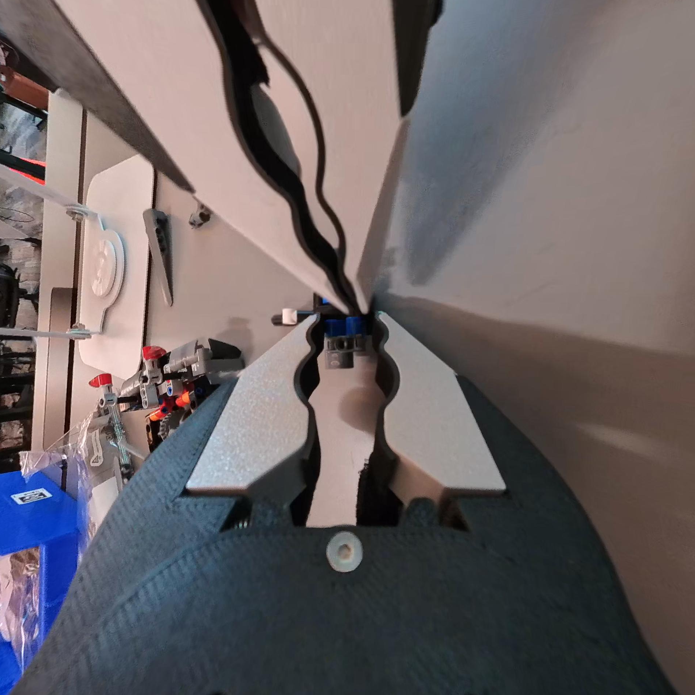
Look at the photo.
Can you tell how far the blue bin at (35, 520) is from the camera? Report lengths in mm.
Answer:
~325 mm
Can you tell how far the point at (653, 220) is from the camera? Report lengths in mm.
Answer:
~99 mm
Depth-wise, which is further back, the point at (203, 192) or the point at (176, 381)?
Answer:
the point at (176, 381)
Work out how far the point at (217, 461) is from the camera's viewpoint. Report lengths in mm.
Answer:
~68 mm
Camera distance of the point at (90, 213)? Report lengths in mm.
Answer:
~331 mm
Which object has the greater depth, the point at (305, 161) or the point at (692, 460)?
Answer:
the point at (305, 161)
